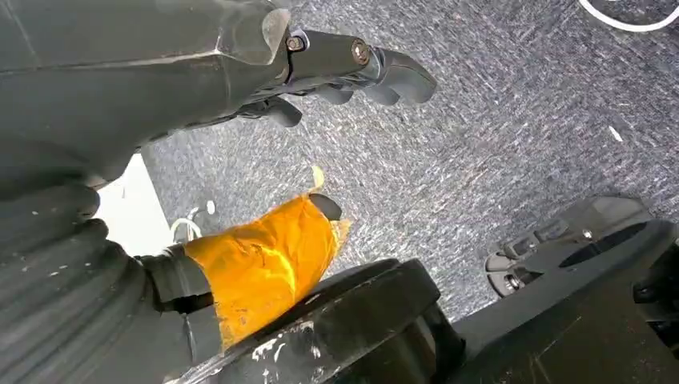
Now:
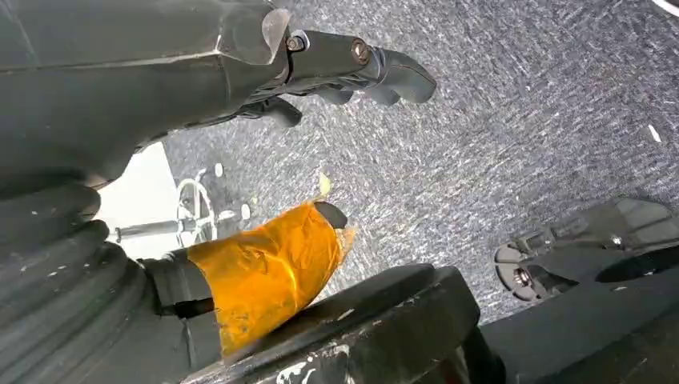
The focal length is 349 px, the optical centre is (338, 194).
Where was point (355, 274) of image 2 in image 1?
hidden
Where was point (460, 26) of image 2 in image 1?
[427, 51]
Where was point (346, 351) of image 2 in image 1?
[311, 326]
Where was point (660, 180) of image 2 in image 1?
[628, 176]
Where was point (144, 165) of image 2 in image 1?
[137, 209]
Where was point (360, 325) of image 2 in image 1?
[324, 304]
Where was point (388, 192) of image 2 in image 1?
[377, 213]
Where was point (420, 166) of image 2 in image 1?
[405, 185]
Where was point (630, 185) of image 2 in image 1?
[602, 184]
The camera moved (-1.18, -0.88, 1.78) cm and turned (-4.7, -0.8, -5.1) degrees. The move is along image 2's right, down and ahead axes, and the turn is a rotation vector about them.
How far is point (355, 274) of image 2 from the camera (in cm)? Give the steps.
In image 1: hidden, so can't triangulate
Estimated depth ≈ 79.9 cm
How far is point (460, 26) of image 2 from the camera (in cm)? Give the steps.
In image 1: (427, 51)
Lens distortion: small
Without the rotation = (427, 51) rotated by (4.7, 0.8, 5.1) degrees = (450, 25)
Parallax in x = 450 − 460 = -10 px
Pixels from centre = 450 − 338 = 112 px
Depth = (focal length × move right − pixels from centre × move ahead) / parallax = (349 × (-1.18) − 112 × 1.78) / (-10) = (-411.82 − 199.36) / (-10) = -611.18 / (-10) = 61.1 cm
